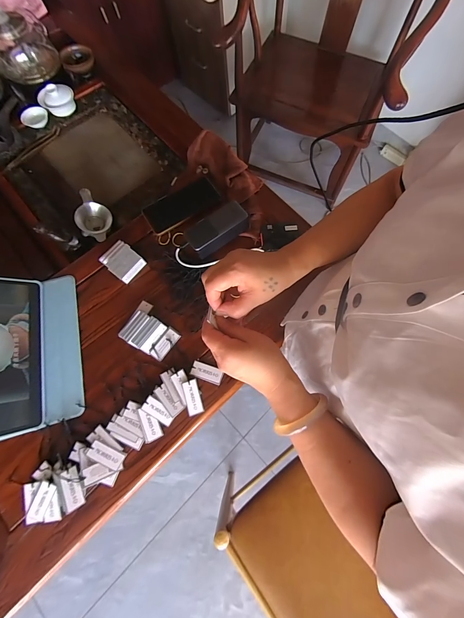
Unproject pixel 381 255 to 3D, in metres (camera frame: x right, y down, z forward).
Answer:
(0.128, -0.048, 0.224)

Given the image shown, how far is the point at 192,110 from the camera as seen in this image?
1.701 m

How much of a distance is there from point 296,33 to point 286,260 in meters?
1.479

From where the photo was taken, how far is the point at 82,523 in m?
0.536

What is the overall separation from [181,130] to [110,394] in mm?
634

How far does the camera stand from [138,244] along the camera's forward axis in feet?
2.027

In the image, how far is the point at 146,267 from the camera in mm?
610

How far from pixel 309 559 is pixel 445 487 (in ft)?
2.290

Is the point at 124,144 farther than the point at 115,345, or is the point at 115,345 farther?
the point at 124,144

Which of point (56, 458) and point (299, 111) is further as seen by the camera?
point (299, 111)

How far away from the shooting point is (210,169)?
63.5 cm

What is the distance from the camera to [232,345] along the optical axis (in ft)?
1.085

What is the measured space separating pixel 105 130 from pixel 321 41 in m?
1.041

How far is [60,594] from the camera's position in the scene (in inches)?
50.96

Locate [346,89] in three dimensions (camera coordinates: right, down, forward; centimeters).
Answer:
(51.2, -98.7, 108.7)

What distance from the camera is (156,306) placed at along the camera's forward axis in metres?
0.587

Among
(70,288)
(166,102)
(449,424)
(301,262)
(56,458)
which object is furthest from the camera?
(166,102)

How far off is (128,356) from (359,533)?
0.442 metres

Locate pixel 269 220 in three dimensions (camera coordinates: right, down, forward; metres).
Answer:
(0.087, -0.203, 0.599)

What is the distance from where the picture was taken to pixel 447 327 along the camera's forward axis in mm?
169

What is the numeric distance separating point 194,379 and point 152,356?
94mm

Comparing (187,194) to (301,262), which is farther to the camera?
(187,194)

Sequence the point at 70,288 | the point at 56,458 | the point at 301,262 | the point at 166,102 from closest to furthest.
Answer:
the point at 301,262 < the point at 56,458 < the point at 70,288 < the point at 166,102
